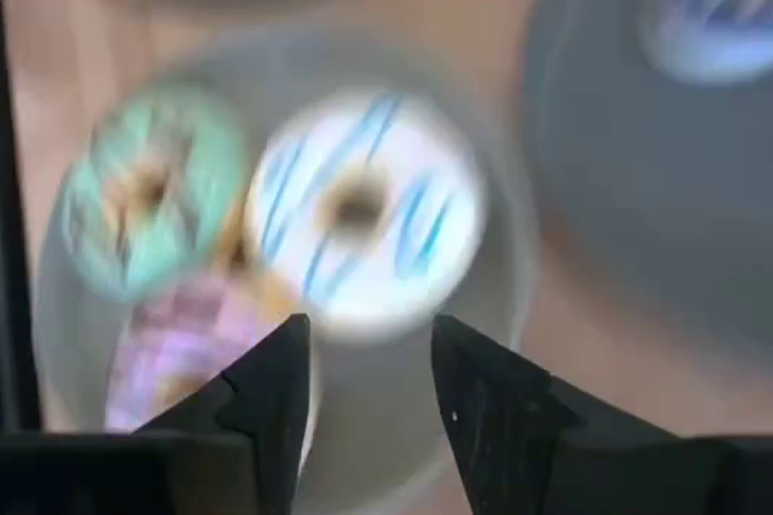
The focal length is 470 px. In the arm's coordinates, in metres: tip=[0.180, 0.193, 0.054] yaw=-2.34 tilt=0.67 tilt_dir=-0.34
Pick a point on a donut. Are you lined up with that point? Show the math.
Donut: pixel (367, 209)
Where the gripper would land if lowered straight down: (421, 351)
Offset right in the picture ≈ -0.011 m
Offset up in the picture ≈ 0.043 m
Picture right, in the arm's axes = (cos(yaw), sin(yaw)) = (cos(-2.34), sin(-2.34)) = (-0.696, -0.718)
Picture up, in the arm's axes = (-sin(yaw), cos(yaw)) = (0.718, -0.696)
Move = offset right × picture right + offset up × picture up = -0.011 × (-0.696, -0.718) + 0.043 × (0.718, -0.696) = (0.039, -0.022) m
Goal = tip + move = (0.180, 0.193) + (0.039, -0.022) = (0.219, 0.171) m
Distance to move = √(0.039² + (-0.022)²) = 0.045 m
Lined up (within 0.02 m)? 0.045 ≥ 0.02, so no
